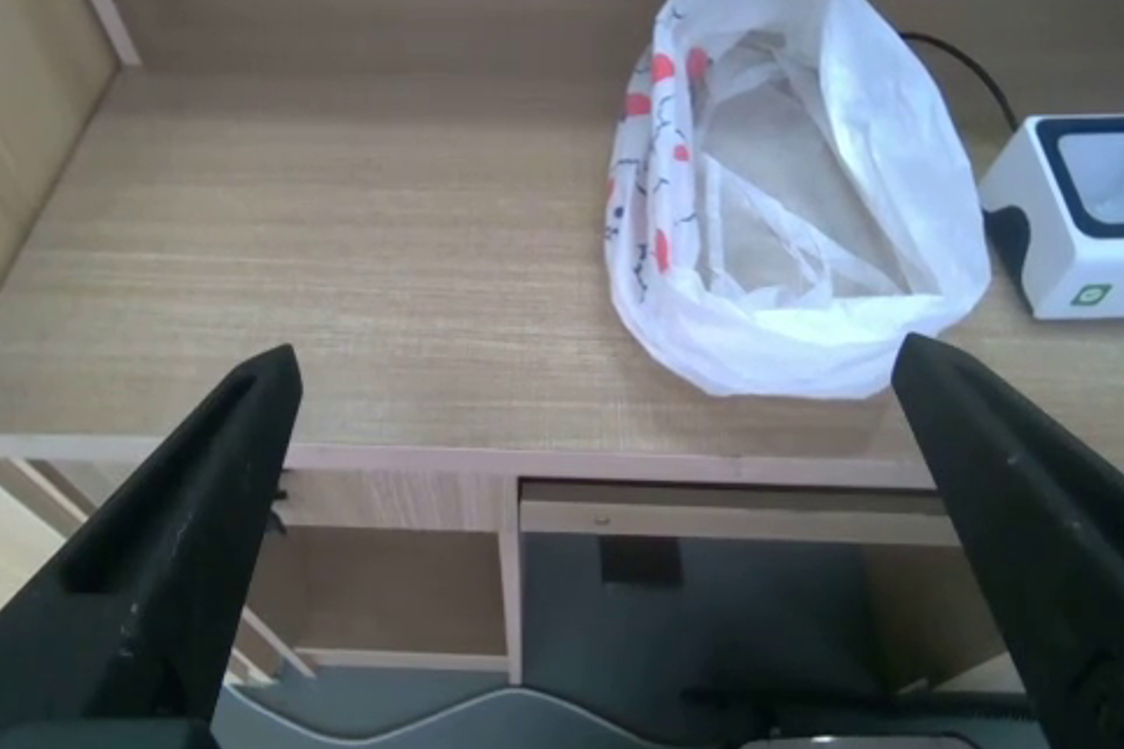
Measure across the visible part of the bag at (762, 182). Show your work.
Actual size ~ 20.4 cm
Edge pixels: (612, 182), (973, 182)
Size in the image = 973 - 612 = 361 px
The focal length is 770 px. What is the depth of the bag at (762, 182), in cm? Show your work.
Depth = focal length * actual size / size in the image = 770 * 20.4 / 361 = 43.5 cm
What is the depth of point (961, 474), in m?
0.111
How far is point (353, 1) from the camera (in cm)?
62.8
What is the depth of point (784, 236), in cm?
48.6
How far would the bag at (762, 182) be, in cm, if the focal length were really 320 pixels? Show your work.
Depth = focal length * actual size / size in the image = 320 * 20.4 / 361 = 18.1 cm
